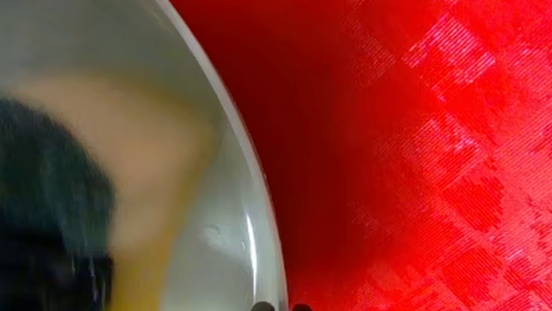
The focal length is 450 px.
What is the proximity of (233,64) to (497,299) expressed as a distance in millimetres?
77

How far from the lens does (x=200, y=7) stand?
102mm

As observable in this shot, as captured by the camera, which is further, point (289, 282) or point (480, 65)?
point (289, 282)

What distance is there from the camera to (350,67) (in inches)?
3.69

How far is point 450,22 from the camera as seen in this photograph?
86 millimetres

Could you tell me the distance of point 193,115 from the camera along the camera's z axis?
10.2 centimetres

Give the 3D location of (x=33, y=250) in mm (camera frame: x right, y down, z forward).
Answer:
(-47, 19, 88)

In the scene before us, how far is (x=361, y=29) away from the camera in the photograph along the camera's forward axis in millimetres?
92

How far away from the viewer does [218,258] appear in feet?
0.350

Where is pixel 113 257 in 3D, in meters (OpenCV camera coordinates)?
(-0.039, 0.024, 0.108)

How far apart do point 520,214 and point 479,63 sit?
31mm

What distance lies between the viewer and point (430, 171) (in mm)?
93

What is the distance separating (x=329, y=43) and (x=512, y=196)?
0.158 feet

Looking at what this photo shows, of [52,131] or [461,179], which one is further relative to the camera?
[52,131]

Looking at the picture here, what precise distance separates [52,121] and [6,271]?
0.042m

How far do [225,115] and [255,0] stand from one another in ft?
0.084

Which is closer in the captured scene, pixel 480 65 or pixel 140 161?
pixel 480 65

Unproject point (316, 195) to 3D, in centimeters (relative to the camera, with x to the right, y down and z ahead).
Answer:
(0.9, 0.9, 10.2)

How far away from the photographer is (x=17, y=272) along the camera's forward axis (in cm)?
8.6

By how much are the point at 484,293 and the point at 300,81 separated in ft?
0.198

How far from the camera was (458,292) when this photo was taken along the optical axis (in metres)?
0.097
